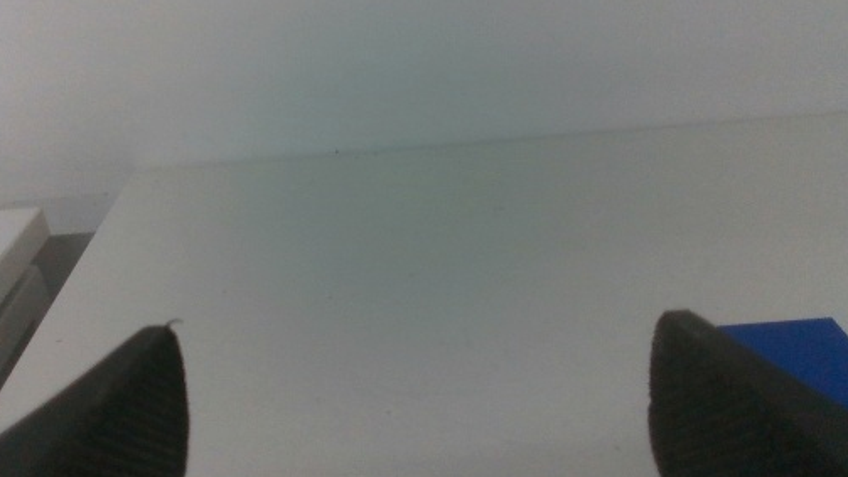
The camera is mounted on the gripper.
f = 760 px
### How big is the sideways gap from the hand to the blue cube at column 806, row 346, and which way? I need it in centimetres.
16.4 cm right

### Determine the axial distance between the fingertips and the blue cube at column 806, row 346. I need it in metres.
0.163 m

